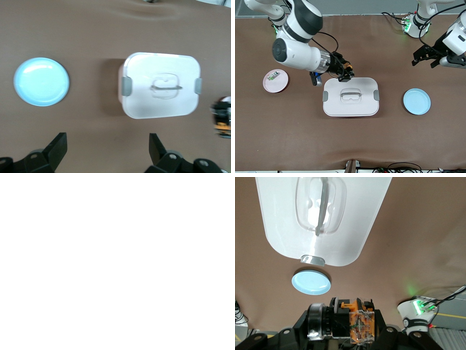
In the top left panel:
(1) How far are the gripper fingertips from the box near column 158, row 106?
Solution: Straight-line range from the fingertips to the box near column 158, row 106: 40.0 cm.
